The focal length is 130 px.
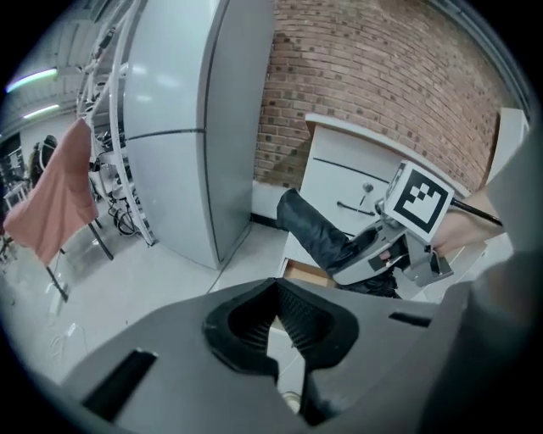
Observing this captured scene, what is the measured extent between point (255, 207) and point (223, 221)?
44.5cm

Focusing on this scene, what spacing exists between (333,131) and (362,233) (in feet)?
0.813

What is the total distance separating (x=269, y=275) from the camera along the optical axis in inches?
28.34

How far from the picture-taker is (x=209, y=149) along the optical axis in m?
0.388

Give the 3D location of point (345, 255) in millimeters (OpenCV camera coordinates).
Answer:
(107, 59, 171)

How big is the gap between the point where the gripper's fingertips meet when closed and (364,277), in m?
0.121

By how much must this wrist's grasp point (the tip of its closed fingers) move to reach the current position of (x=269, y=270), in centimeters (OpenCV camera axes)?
(-3.3, 28.4, 64.0)

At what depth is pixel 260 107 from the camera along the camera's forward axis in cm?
70.3

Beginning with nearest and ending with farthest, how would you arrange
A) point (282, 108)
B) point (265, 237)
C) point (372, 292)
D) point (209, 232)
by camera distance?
point (372, 292) < point (209, 232) < point (282, 108) < point (265, 237)

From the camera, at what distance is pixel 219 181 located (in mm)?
508

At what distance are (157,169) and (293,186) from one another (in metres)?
0.827

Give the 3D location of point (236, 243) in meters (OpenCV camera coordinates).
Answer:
(-0.265, 0.198, 0.886)

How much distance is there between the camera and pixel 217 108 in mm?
343

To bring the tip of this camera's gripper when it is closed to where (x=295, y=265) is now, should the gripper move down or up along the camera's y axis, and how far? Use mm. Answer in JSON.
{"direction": "down", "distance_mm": 201}

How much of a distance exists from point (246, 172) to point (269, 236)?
0.520m

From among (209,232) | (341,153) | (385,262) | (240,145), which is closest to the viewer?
(385,262)

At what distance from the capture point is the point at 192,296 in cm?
52.5

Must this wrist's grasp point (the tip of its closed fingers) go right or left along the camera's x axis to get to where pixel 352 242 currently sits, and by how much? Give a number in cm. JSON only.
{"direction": "right", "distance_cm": 12.0}

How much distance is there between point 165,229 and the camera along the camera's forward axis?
1.912 ft

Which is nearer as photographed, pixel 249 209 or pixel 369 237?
pixel 369 237

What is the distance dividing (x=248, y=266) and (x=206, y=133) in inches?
27.90

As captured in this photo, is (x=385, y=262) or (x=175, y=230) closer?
(x=385, y=262)

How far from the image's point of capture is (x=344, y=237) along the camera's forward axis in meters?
0.188

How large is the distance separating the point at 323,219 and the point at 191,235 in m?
0.569

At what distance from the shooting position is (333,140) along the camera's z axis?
10.89 inches

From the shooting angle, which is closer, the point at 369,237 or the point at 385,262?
the point at 385,262

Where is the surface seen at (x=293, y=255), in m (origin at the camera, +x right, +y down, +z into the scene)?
(0.080, 0.155, 0.486)
